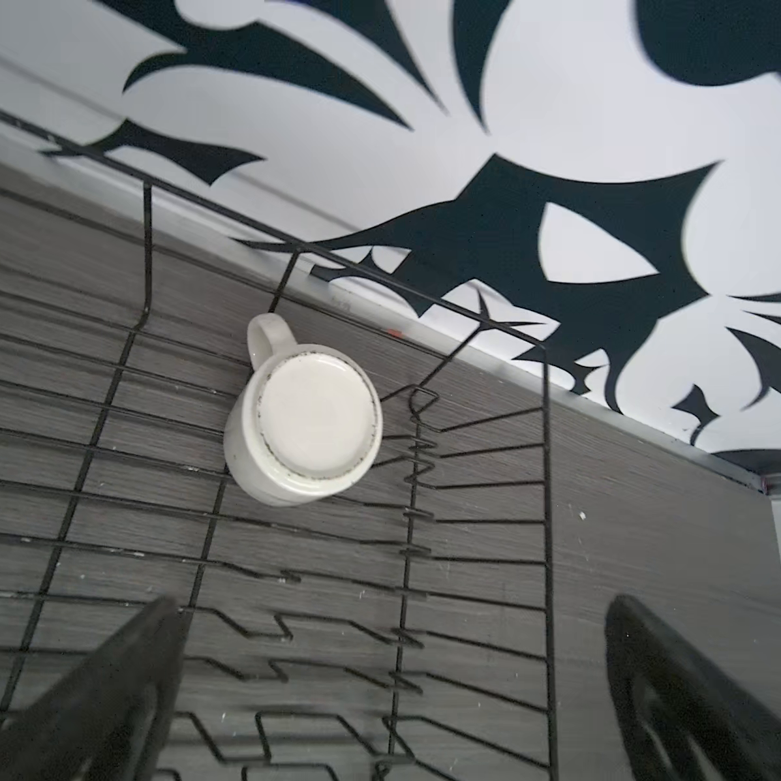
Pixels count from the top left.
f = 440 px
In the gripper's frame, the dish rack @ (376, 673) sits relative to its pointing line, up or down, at 9.5 inches down.
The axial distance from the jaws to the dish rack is 5.3 inches.
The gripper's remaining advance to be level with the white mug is 5.5 inches.
